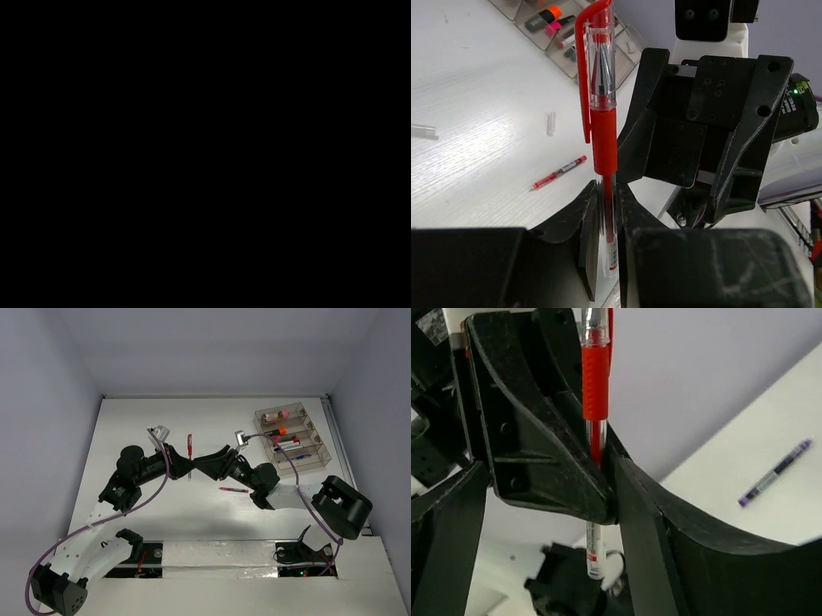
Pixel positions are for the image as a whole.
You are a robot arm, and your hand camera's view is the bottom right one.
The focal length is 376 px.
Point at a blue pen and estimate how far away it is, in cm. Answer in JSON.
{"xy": [774, 471], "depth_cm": 46.4}
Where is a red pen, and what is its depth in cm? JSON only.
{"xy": [595, 360], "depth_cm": 13.4}
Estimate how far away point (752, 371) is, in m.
0.625
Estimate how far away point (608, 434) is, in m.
0.156
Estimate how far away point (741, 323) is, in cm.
60.0
